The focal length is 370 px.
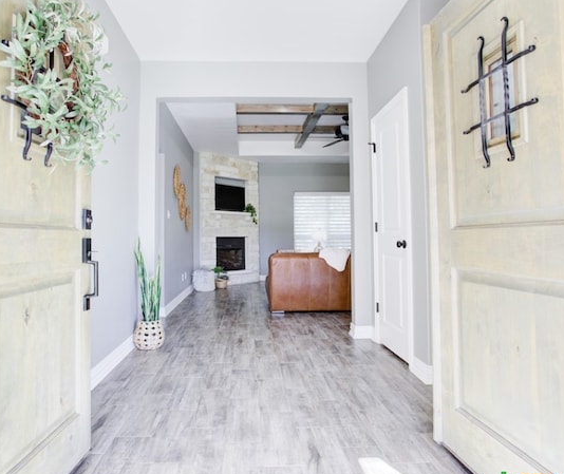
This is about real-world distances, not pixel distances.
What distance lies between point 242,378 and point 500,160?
195cm

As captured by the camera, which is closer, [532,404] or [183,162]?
[532,404]

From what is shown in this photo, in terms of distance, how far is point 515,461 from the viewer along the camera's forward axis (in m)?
1.28

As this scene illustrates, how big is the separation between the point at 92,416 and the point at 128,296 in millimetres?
1216

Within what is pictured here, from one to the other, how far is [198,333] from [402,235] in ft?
7.05

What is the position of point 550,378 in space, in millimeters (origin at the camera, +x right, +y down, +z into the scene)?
(791, 416, 1159)

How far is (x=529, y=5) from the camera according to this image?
3.94ft

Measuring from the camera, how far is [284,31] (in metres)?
2.99

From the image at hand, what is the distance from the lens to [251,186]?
8.02 m

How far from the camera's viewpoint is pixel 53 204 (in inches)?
53.1

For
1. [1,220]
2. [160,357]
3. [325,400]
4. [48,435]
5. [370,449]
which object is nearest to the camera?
[1,220]

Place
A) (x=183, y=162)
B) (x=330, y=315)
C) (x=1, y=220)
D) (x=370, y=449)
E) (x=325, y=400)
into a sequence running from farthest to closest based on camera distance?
1. (x=183, y=162)
2. (x=330, y=315)
3. (x=325, y=400)
4. (x=370, y=449)
5. (x=1, y=220)

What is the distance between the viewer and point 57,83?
1.12 m

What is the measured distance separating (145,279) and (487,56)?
2.79 m

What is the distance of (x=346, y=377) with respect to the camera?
255 cm

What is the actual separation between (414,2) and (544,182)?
2.04 meters

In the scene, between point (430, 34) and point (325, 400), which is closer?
point (430, 34)

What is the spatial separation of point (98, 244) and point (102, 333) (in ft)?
2.00

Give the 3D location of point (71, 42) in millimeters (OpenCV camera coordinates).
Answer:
(-768, -708, 1305)

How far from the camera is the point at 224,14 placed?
2.74 metres

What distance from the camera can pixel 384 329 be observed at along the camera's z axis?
130 inches

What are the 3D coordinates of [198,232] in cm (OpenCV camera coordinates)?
(-162, -9, 710)

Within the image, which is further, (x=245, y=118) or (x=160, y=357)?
(x=245, y=118)
